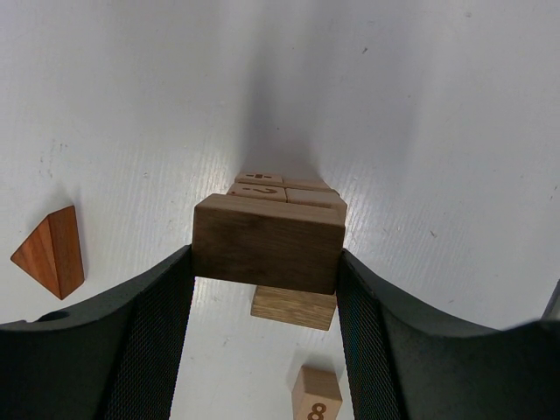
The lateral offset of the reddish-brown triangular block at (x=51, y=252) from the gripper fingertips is 14.1 cm to the left.
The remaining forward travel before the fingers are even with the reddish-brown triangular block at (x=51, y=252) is 3.6 cm.
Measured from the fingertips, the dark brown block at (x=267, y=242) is 1.7 cm away.
